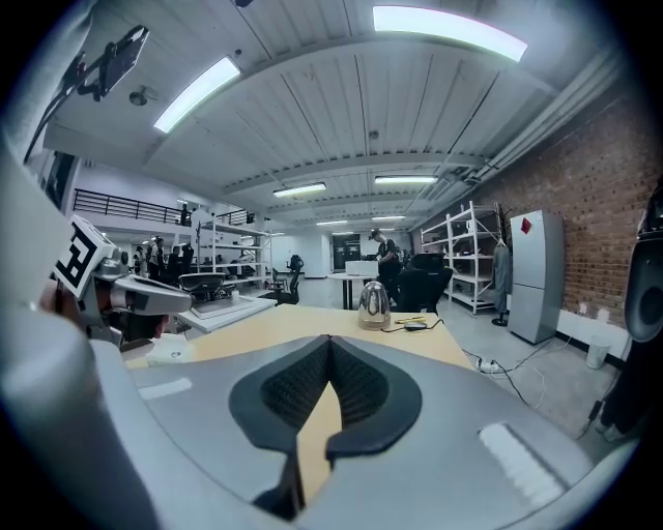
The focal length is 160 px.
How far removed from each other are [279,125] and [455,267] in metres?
4.64

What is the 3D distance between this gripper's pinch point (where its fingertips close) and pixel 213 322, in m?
0.89

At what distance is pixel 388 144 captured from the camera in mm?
2091

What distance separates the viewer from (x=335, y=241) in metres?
5.62

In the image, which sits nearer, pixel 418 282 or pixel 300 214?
pixel 418 282

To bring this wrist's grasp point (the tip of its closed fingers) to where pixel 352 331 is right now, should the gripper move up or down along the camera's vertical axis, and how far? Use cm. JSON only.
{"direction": "down", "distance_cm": 26.5}

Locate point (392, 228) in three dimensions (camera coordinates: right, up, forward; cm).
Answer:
(208.2, 108.9, 522.3)

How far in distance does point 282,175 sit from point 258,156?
60.5 cm

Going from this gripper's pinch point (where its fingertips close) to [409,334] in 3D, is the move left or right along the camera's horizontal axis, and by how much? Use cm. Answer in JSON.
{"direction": "right", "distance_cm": 32.4}

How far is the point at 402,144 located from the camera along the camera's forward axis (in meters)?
2.06

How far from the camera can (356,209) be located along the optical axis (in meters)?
4.92

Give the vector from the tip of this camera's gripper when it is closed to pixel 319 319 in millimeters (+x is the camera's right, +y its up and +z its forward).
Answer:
(-63, -272, 705)

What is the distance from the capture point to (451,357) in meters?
0.37

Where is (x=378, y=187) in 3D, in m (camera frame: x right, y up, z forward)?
(1.193, 1.851, 3.761)

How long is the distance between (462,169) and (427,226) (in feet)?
8.03

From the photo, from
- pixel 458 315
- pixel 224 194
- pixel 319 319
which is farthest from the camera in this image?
pixel 224 194

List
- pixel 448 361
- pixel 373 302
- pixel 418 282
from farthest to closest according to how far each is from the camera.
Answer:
pixel 418 282
pixel 373 302
pixel 448 361

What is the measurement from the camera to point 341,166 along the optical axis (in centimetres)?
251.9

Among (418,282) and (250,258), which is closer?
(418,282)

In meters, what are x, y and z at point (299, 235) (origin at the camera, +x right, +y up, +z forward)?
(-1.185, 0.869, 5.586)

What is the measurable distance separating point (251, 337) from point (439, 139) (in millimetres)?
3215

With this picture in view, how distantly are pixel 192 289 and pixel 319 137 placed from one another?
242.4 cm

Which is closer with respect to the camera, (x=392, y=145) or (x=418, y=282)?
(x=418, y=282)

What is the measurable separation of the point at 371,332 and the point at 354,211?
4.84 meters

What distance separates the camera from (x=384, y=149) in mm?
2229

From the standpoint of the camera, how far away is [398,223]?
5048 mm

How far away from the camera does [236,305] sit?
0.90 metres
